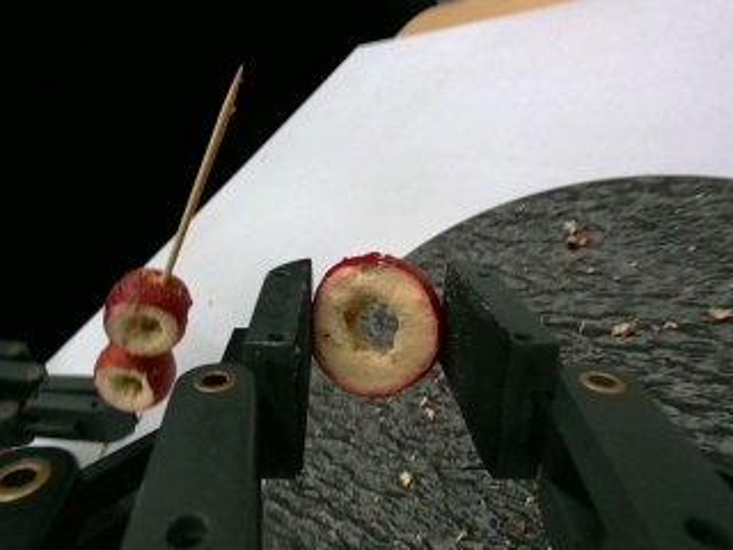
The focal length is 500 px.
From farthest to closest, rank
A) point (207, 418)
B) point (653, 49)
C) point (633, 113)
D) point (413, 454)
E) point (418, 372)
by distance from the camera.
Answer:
point (653, 49) > point (633, 113) > point (413, 454) > point (418, 372) > point (207, 418)

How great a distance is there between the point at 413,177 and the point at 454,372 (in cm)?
23.9

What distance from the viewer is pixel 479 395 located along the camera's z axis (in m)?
0.086

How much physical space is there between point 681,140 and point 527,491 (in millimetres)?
168

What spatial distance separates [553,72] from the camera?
31.6 cm

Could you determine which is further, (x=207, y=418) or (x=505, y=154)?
(x=505, y=154)

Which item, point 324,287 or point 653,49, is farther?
point 653,49

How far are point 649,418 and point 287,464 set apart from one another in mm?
51

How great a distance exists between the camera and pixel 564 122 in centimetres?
27.7

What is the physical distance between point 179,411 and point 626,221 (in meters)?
0.177

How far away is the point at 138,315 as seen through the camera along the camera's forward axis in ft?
0.550

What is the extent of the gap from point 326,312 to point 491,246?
13.0cm

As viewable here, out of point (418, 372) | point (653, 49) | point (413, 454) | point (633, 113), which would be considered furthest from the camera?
point (653, 49)

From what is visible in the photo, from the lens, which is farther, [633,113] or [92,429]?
[633,113]

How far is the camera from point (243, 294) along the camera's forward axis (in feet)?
1.116

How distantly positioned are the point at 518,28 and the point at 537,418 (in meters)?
0.384

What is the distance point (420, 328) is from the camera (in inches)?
3.99

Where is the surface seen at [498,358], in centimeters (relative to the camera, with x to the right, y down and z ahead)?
(2.0, 1.3, 7.8)

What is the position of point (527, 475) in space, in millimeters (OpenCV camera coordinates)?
(25, 31, 79)

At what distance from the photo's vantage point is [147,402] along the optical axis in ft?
0.614

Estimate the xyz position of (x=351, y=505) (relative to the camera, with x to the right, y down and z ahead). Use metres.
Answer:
(-0.005, 0.081, 0.175)

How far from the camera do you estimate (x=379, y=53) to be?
0.531 m

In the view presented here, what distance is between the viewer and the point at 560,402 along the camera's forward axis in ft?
0.229
